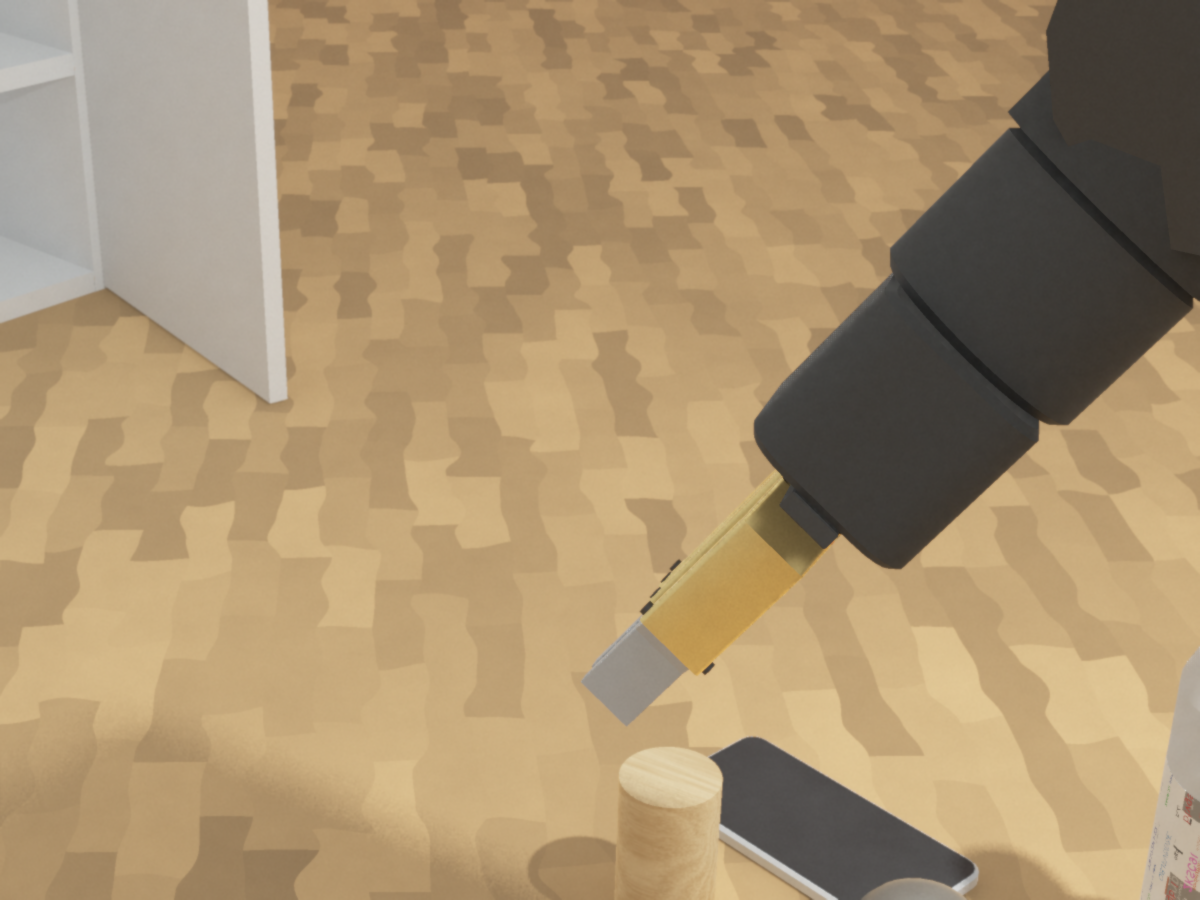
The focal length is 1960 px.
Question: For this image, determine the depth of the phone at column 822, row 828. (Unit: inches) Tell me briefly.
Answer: I'd estimate 37.8 in.

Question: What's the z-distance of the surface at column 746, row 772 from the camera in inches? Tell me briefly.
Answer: Estimated at 39.4 in.

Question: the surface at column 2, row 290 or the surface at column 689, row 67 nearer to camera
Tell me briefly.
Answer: The surface at column 2, row 290 is the nearer one.

